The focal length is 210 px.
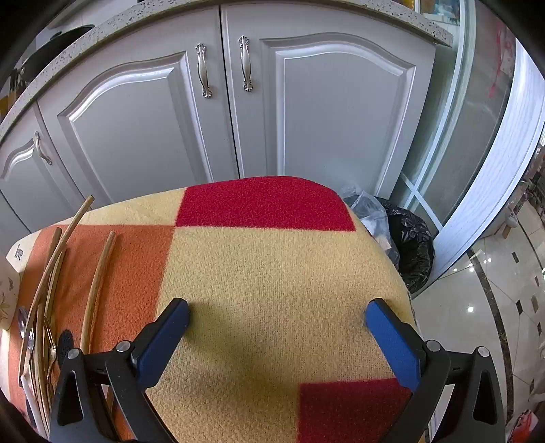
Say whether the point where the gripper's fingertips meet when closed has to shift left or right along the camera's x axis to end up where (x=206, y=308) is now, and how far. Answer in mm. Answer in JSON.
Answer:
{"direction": "left", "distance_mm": 39}

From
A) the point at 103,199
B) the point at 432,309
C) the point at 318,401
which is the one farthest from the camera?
the point at 432,309

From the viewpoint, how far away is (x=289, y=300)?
4.32 inches

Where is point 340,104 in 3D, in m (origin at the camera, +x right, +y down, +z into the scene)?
(0.130, -0.269, 0.334)

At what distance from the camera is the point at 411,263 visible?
0.440 meters

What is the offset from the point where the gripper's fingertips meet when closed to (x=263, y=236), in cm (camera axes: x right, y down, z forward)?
(-0.8, -4.0, 0.6)

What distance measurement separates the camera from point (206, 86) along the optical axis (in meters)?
0.269

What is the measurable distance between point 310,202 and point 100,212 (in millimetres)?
205

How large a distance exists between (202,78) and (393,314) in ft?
1.283

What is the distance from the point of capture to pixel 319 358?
0.091 metres

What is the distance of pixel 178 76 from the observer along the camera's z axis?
0.802 ft

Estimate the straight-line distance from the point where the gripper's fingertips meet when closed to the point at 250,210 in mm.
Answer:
65

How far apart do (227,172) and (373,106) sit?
351mm

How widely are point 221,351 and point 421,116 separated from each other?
609 millimetres

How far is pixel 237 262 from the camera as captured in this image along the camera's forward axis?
12.4 cm

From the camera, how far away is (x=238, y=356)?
0.304 feet

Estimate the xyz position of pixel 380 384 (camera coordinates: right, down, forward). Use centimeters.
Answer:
(5.4, 7.3, 7.9)

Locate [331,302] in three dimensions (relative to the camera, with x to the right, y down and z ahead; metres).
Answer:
(0.031, 0.033, 0.108)

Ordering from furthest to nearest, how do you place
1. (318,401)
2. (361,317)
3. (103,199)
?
(103,199), (361,317), (318,401)

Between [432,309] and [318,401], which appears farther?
[432,309]

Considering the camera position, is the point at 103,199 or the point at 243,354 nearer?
the point at 243,354

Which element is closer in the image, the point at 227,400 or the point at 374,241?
the point at 227,400

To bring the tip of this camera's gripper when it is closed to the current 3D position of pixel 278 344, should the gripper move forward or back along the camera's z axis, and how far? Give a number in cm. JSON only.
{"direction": "back", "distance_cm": 3.3}

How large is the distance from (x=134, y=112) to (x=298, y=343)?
43.7 centimetres

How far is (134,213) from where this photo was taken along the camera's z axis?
15.4 cm

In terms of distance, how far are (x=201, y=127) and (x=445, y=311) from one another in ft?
2.815

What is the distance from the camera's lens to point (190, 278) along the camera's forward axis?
0.387 ft
